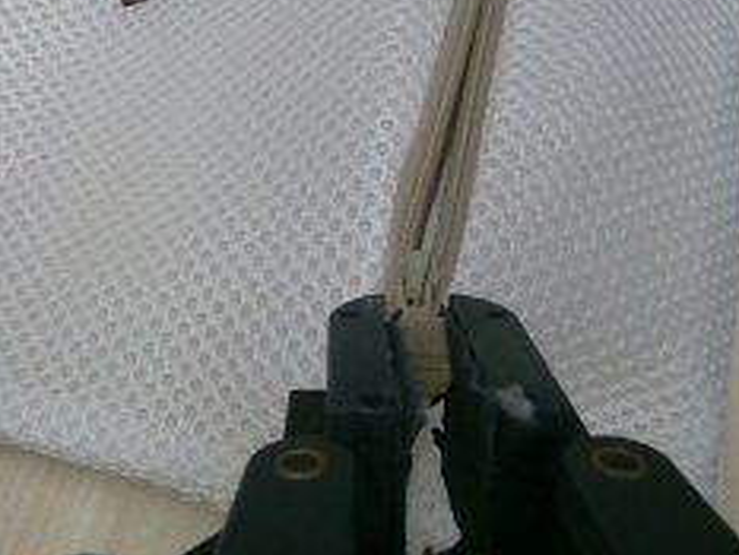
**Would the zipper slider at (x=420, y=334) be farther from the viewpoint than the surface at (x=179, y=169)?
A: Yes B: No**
B

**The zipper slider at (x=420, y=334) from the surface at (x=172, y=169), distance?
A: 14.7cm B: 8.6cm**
B

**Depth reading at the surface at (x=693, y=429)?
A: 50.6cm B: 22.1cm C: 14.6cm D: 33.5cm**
C

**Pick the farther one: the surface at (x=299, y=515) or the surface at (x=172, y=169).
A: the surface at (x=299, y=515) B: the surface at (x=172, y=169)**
B

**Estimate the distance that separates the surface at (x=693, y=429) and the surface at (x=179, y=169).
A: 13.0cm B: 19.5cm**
A

